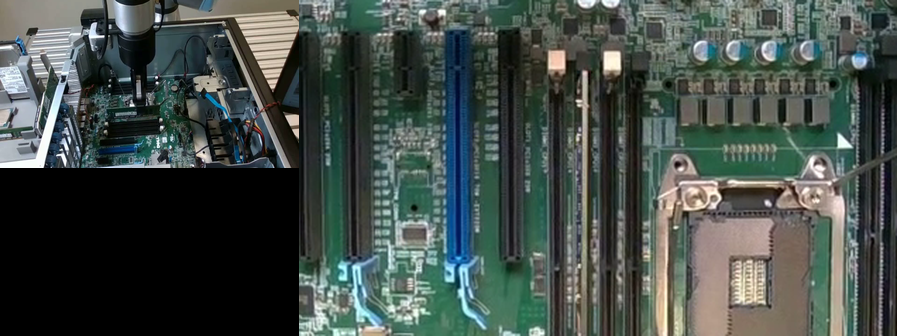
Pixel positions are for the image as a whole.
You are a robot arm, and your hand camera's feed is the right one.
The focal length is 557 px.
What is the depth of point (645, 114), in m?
0.22
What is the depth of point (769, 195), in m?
0.22
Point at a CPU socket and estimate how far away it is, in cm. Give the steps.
Position in the image: (749, 281)
Opposite edges: (652, 287), (845, 285)
Apparent size = √((845 − 652)² + (287 − 285)²) = 193 px
Real size ≈ 7.8 cm
Distance from the camera = focal length × real size ÷ apparent size = 557 × 7.8 ÷ 193 = 22.5 cm
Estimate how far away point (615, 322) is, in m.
0.22
